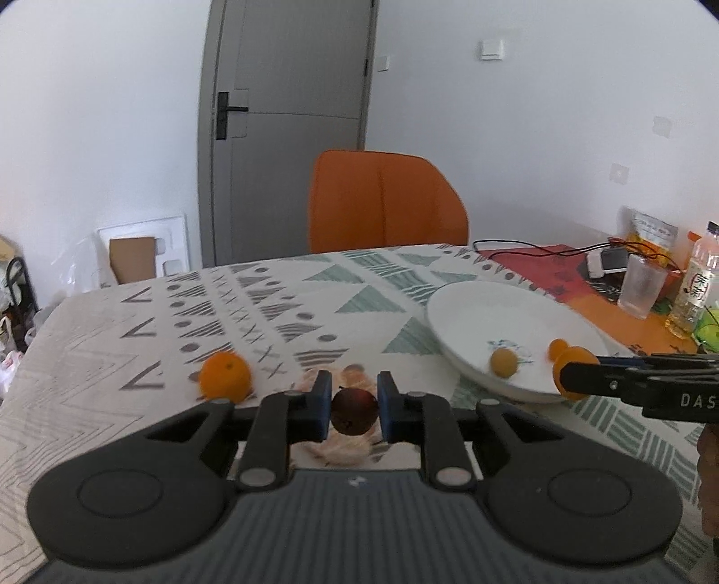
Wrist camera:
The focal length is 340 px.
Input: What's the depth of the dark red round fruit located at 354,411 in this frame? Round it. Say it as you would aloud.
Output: Thirteen centimetres
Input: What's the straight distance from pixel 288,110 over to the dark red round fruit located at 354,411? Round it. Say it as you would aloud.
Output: One hundred sixty-six centimetres
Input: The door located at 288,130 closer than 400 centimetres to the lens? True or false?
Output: True
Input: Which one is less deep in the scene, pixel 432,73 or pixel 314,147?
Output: Pixel 432,73
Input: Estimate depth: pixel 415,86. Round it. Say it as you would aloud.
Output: One hundred twenty-six centimetres
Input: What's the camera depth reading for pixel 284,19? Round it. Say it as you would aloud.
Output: One hundred seventeen centimetres
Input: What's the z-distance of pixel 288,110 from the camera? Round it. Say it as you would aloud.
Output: One hundred forty-three centimetres
